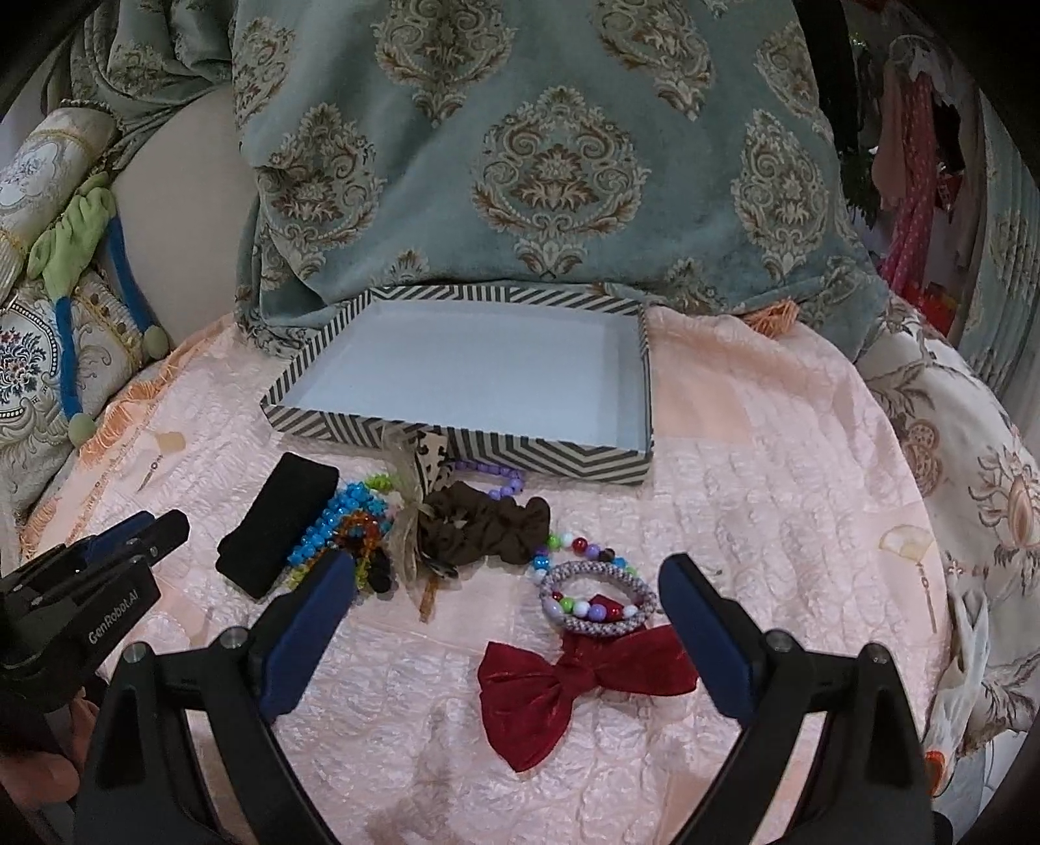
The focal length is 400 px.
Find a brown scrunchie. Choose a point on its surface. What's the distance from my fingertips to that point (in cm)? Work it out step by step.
Where the fingertips would meet: pixel (505, 553), depth ≈ 12.9 cm
Brown scrunchie: pixel (507, 529), depth ≈ 23.2 cm
Ahead = object depth - fingertip depth = 23.2 - 12.9 = 10.3 cm
Right of the fingertips ≈ 0.2 cm
Down from the fingertips ≈ 1.4 cm
Straight-line distance = sqrt(ahead^2 + right^2 + down^2) = sqrt(10.3^2 + 0.2^2 + 1.4^2) = 10.4 cm
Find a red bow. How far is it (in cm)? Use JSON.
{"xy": [528, 697], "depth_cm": 15.6}
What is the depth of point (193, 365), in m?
0.447
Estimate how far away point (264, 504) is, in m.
0.243
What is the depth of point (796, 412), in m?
0.312
